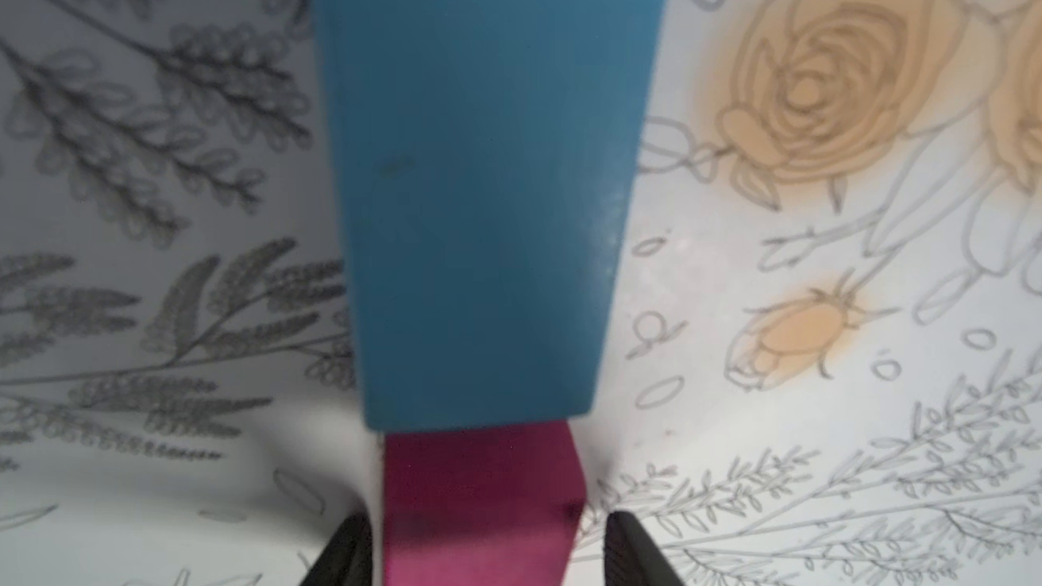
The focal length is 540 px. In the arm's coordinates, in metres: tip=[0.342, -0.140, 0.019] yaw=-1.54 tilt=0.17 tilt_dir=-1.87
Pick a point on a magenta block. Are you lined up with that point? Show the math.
Magenta block: pixel (475, 561)
Going straight down, the gripper lands at: (481, 535)
Error right in the image ≈ -0.003 m
Error up in the image ≈ 0.015 m (measured parallel to the ground, though from here the point appears below the landing spot)
Image right, in the arm's axes = (cos(yaw), sin(yaw)) = (cos(-1.54), sin(-1.54)) = (0.031, -1.000)
Image up, in the arm's axes = (-sin(yaw), cos(yaw)) = (1.000, 0.031)
Move = error right * image right + error up * image up = -0.003 * (0.031, -1.000) + 0.015 * (1.000, 0.031) = (0.015, 0.003) m
Goal = tip + move = (0.342, -0.140) + (0.015, 0.003) = (0.357, -0.137) m
Length of the move = sqrt(0.015^2 + 0.003^2) = 0.015 m
Lined up (within 0.02 m)? 0.015 < 0.02, so yes
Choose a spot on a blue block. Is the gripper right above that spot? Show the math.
Blue block: pixel (487, 105)
Going straight down, the gripper lands at: (481, 535)
Error right in the image ≈ -0.002 m
Error up in the image ≈ 0.078 m
Image right, in the arm's axes = (cos(yaw), sin(yaw)) = (cos(-1.54), sin(-1.54)) = (0.031, -1.000)
Image up, in the arm's axes = (-sin(yaw), cos(yaw)) = (1.000, 0.031)
Move = error right * image right + error up * image up = -0.002 * (0.031, -1.000) + 0.078 * (1.000, 0.031) = (0.078, 0.004) m
Goal = tip + move = (0.342, -0.140) + (0.078, 0.004) = (0.420, -0.136) m
Length of the move = sqrt(0.078^2 + 0.004^2) = 0.078 m
Lined up (within 0.02 m)? 0.078 >= 0.02, so no
